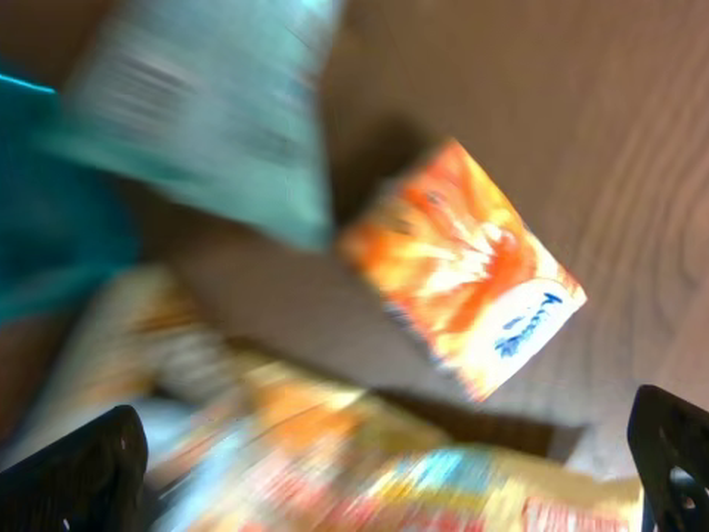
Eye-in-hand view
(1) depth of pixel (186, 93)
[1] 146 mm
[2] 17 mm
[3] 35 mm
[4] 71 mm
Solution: [1] 146 mm
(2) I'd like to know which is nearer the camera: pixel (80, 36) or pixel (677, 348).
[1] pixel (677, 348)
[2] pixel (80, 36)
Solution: [2] pixel (80, 36)
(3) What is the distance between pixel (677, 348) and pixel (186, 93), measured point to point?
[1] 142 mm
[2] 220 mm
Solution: [2] 220 mm
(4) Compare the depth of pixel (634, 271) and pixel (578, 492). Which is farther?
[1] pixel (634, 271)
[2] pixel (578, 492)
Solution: [1] pixel (634, 271)
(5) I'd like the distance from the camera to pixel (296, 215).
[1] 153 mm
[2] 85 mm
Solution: [1] 153 mm
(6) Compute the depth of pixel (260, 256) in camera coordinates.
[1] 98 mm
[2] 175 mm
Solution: [2] 175 mm
